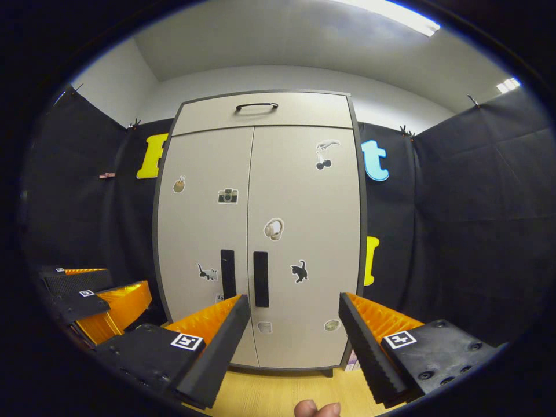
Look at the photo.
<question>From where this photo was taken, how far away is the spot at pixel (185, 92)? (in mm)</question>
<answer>1152 millimeters.</answer>
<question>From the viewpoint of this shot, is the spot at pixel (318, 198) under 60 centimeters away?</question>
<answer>Yes.</answer>
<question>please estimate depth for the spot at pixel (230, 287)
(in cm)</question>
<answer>34.7 centimeters.</answer>
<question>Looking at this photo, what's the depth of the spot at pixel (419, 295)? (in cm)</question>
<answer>75.9 centimeters.</answer>
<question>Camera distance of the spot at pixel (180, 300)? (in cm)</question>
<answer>37.7 centimeters.</answer>
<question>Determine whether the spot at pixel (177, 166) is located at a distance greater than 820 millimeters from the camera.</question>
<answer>No.</answer>
